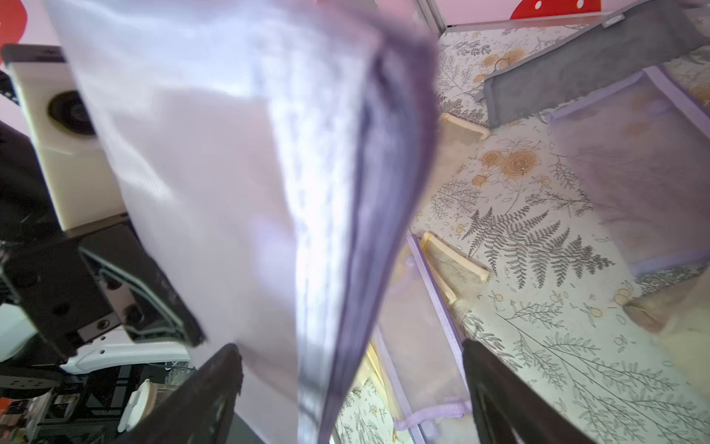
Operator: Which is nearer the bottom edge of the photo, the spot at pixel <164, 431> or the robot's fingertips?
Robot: the spot at pixel <164, 431>
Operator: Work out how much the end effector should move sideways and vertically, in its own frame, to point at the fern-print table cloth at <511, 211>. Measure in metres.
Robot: 0.224 metres right; 0.061 metres down
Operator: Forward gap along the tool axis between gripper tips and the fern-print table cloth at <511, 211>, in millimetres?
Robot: 256 millimetres
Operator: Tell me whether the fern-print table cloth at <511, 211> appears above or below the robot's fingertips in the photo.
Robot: above
